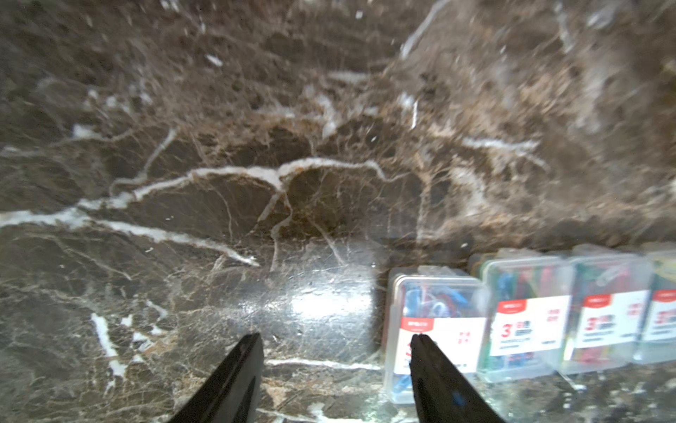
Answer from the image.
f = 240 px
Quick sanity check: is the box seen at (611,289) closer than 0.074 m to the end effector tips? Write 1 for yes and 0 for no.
0

